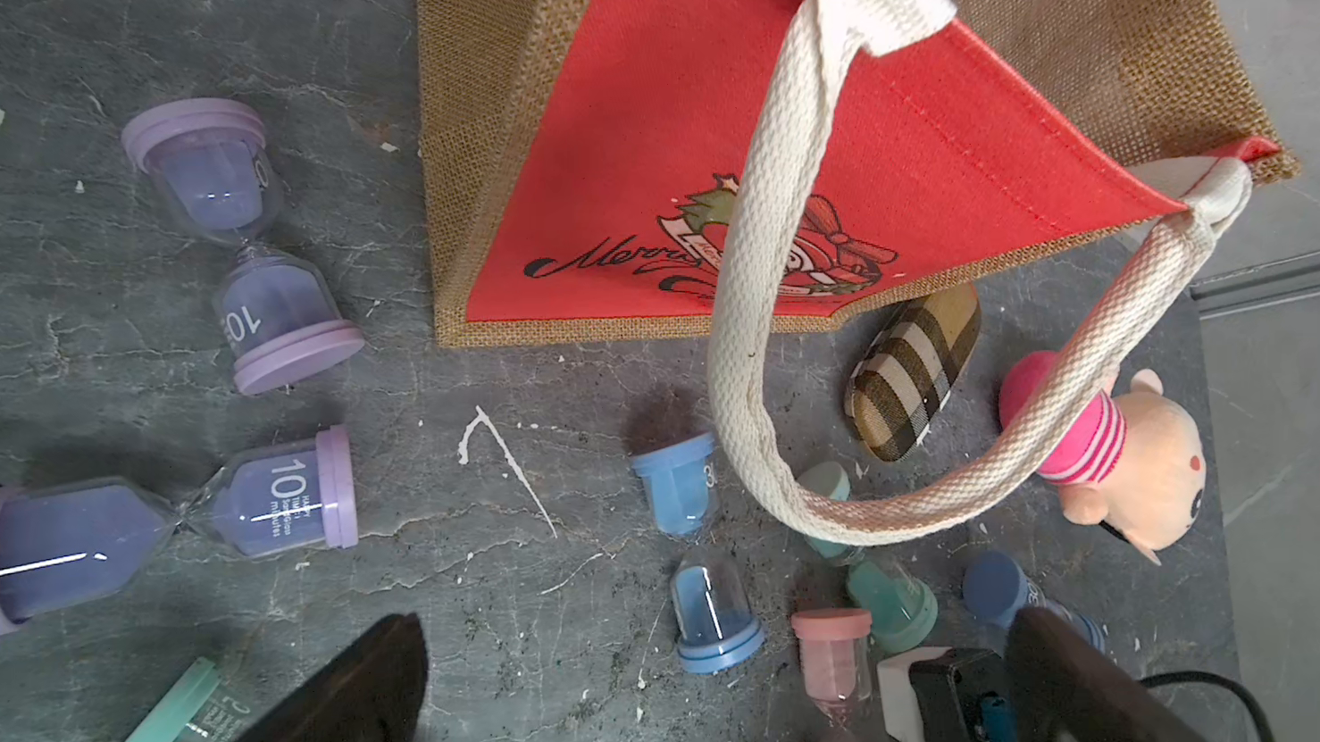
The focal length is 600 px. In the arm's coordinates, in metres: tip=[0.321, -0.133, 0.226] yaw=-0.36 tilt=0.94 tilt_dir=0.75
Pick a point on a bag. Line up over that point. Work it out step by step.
Bag: pixel (696, 108)
Going straight down, the gripper lands at: (467, 580)
Error right in the image ≈ 0.018 m
Error up in the image ≈ 0.129 m
Image right, in the arm's axes = (cos(yaw), sin(yaw)) = (cos(-0.36), sin(-0.36)) = (0.936, -0.352)
Image up, in the arm's axes = (-sin(yaw), cos(yaw)) = (0.352, 0.936)
Move = error right × image right + error up × image up = 0.018 × (0.936, -0.352) + 0.129 × (0.352, 0.936) = (0.062, 0.114) m
Goal = tip + move = (0.321, -0.133) + (0.062, 0.114) = (0.383, -0.019) m
Length of the move = √(0.062² + 0.114²) = 0.130 m
Lined up before moving (within 0.02 m)? 0.130 ≥ 0.02, so no
